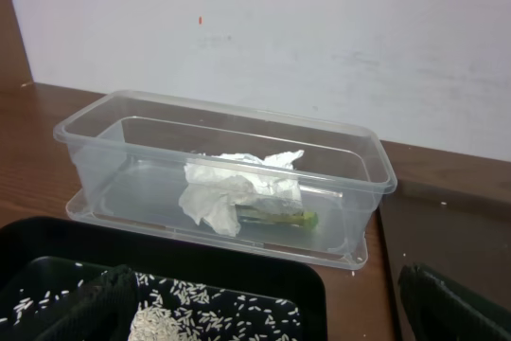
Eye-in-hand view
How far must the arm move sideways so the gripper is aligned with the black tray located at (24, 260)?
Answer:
21.9 cm to the left
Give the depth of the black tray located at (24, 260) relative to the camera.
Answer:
27.4 cm
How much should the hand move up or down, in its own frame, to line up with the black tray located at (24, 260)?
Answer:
12.0 cm down
